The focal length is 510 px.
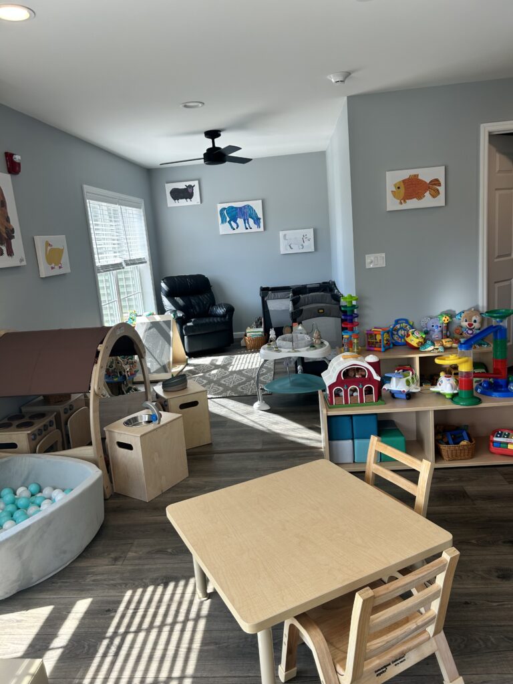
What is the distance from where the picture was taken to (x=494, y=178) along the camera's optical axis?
426cm

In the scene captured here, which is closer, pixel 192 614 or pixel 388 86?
pixel 192 614

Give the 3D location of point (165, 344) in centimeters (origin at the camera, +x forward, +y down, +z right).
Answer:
(623, 3, -110)

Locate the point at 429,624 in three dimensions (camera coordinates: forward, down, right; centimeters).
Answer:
(143, 79, 48)

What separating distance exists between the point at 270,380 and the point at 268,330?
66.8 inches

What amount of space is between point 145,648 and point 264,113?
13.8 feet

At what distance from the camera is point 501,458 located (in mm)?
3287

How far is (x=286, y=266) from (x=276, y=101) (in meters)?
3.56

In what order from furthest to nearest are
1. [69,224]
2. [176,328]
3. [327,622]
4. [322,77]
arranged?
[176,328] → [69,224] → [322,77] → [327,622]

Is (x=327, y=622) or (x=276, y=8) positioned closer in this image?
(x=327, y=622)

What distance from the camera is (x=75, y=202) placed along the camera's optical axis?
4820 millimetres

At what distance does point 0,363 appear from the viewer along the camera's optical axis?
10.2 feet

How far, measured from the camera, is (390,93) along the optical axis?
13.1 feet

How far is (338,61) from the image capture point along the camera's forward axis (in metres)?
3.31

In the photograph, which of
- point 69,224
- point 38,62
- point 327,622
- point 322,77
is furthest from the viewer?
point 69,224

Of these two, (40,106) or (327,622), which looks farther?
(40,106)

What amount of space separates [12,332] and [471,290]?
3467mm

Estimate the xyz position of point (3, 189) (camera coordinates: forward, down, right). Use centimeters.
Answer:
(358, -106, -177)

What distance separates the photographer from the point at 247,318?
26.1ft

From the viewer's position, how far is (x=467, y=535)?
255cm

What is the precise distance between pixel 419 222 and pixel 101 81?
8.35 feet

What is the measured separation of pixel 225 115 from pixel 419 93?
5.39 feet

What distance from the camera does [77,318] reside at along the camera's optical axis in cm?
472
